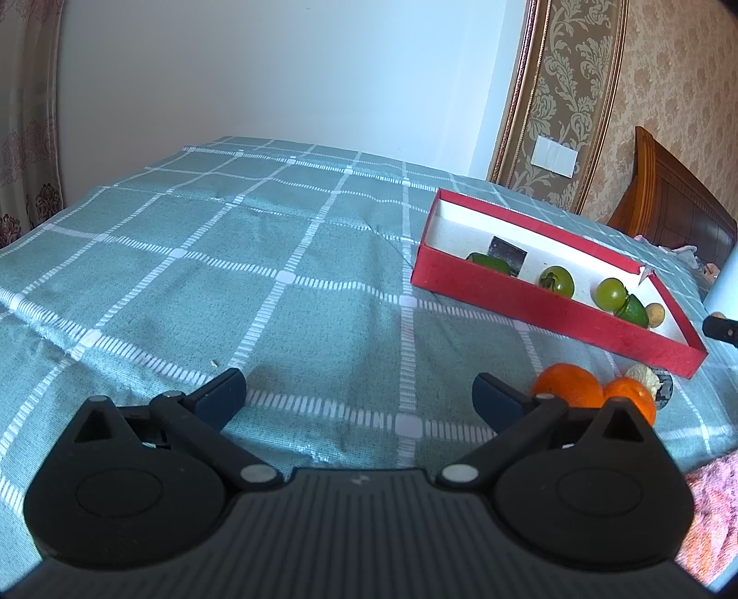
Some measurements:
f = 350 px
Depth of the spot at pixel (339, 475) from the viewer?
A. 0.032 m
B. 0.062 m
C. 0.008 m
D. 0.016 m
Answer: B
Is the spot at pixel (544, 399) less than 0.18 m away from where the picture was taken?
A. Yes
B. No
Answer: A
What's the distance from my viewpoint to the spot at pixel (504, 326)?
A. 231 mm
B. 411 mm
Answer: A
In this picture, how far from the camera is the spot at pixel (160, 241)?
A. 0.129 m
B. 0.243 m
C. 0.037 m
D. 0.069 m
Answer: B
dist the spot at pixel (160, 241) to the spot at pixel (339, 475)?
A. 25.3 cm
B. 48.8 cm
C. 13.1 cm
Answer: A
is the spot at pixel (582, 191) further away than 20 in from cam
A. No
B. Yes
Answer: B
